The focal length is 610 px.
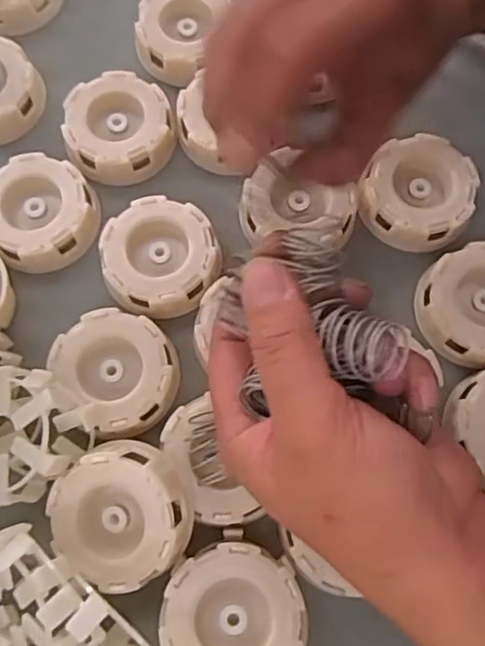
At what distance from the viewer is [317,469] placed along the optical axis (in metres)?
0.191

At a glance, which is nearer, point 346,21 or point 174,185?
point 346,21

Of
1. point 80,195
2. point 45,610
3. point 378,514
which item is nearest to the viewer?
point 378,514

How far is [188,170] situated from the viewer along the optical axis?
351mm

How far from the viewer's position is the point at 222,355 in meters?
0.237

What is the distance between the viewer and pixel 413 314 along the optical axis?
1.065 feet

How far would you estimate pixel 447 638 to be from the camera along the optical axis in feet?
0.645

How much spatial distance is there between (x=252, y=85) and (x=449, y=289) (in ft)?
0.519

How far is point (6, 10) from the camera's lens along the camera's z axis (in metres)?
0.359

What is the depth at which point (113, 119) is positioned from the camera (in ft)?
1.121

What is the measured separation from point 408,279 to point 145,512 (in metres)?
0.186

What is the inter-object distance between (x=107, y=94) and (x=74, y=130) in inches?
1.25

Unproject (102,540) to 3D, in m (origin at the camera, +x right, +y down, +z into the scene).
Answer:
(-0.062, 0.096, 0.269)

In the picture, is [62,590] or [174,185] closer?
[62,590]

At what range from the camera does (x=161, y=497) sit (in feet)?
0.856

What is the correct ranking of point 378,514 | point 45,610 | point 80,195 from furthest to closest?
point 80,195 → point 45,610 → point 378,514

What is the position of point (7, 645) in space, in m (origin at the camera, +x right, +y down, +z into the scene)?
(-0.097, 0.133, 0.249)

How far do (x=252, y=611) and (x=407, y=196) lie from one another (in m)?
0.222

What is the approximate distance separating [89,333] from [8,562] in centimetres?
11.0

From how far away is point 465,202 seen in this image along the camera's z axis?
32.0cm

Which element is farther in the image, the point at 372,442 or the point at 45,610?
the point at 45,610

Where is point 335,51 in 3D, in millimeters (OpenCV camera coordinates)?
(30, -88, 196)
